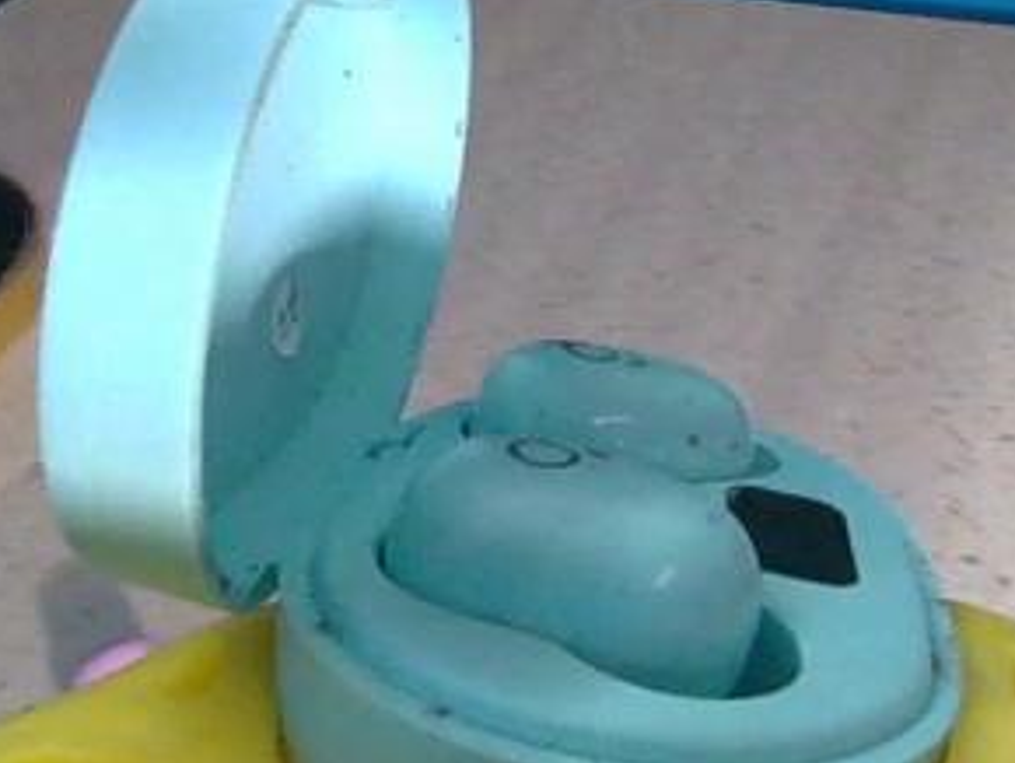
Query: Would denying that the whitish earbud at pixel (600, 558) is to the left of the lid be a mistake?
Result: no
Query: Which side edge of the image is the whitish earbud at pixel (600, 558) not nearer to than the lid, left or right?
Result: left
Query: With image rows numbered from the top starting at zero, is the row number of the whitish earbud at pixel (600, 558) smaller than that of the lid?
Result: no
